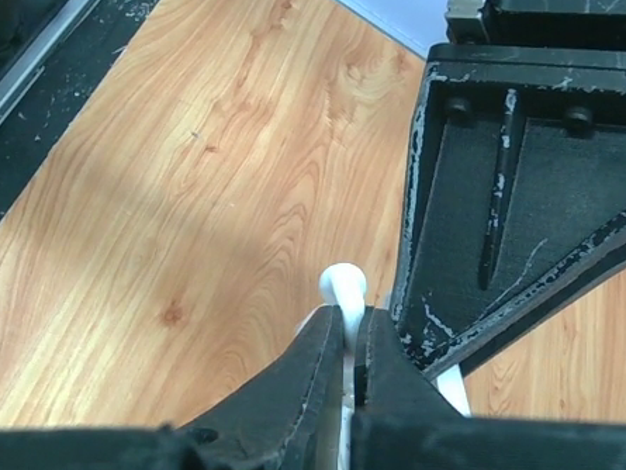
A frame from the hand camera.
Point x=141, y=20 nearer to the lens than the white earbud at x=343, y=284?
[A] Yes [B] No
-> [B] No
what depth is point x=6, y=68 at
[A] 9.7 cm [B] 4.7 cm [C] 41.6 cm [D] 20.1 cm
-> [C] 41.6 cm
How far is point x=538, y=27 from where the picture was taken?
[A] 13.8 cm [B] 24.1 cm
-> [A] 13.8 cm
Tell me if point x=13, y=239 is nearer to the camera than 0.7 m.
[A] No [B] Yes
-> [B] Yes
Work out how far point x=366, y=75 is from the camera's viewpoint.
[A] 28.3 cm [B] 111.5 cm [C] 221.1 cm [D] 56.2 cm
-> [D] 56.2 cm
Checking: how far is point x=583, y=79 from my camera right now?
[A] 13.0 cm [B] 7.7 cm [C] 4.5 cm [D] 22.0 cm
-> [A] 13.0 cm
